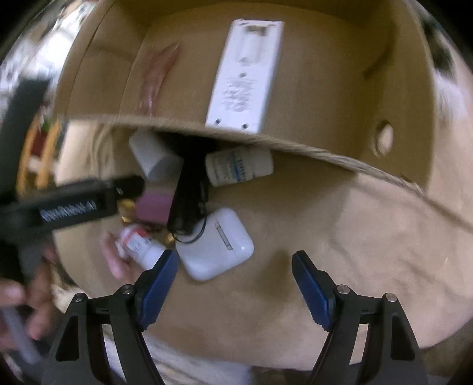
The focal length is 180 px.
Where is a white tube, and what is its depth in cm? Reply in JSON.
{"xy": [154, 160], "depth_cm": 12.1}
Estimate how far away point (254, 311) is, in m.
0.13
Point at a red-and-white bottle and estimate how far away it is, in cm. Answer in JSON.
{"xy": [142, 242], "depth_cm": 12.9}
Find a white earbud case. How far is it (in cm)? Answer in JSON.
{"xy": [215, 244], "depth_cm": 12.4}
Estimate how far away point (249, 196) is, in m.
0.14
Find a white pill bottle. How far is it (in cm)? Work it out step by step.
Location: (239, 165)
Edges: (206, 171), (272, 157)
Size in the image = sqrt((272 - 206)^2 + (171 - 157)^2) = 67 px
Actual size ≈ 4.8 cm
Depth = focal length * actual size / size in the image = 180 * 4.8 / 67 = 12.9 cm
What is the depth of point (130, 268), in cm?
14.9
